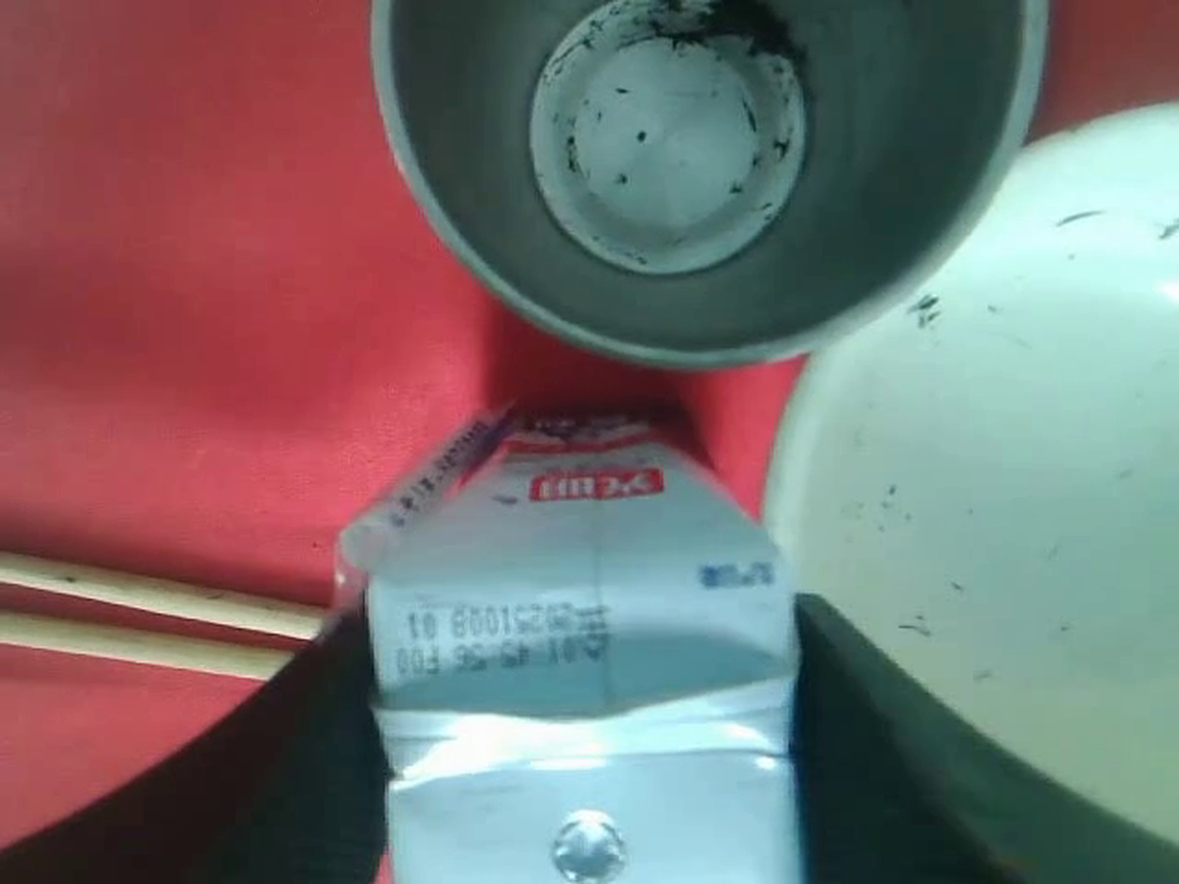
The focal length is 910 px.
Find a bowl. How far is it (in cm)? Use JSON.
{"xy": [995, 500], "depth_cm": 18.7}
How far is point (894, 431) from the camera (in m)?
0.184
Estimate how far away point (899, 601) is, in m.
0.186
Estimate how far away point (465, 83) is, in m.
0.139
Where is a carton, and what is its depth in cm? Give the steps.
Position in the image: (581, 573)
Edges: (372, 654), (797, 643)
Size in pixels = √((797 - 372)² + (654 - 643)²) = 425 px
Actual size ≈ 4.4 cm
Distance = focal length · actual size / size in pixels = 910 · 4.4 / 425 = 9.4 cm
